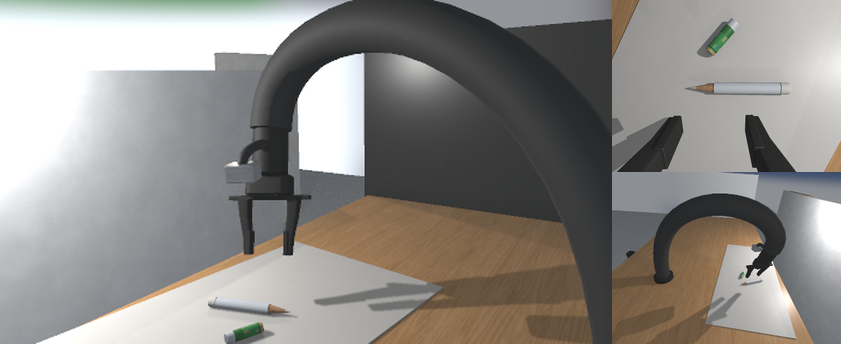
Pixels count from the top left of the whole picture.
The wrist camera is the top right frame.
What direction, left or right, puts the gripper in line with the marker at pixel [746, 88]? Right, that's it.
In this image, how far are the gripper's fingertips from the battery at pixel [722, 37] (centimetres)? 10.9 cm.
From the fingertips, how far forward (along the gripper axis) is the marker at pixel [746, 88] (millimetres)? 65 mm ahead.
